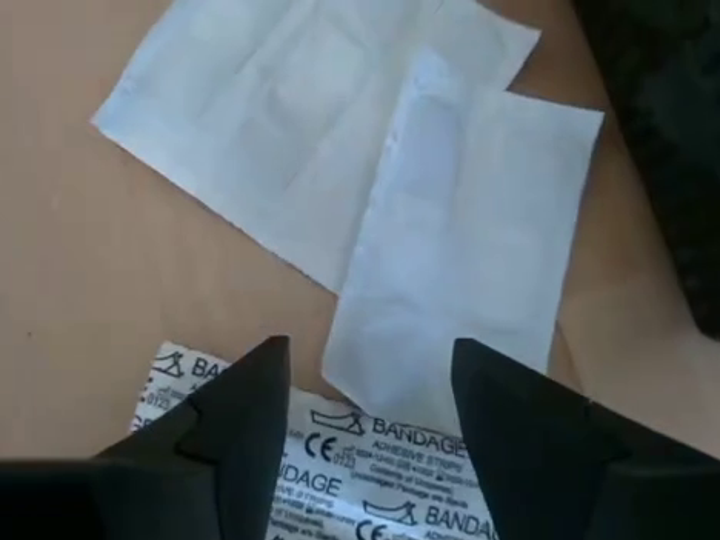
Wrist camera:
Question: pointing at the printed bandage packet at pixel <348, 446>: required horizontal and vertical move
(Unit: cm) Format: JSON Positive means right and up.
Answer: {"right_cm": -0.6, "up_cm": -2.4}

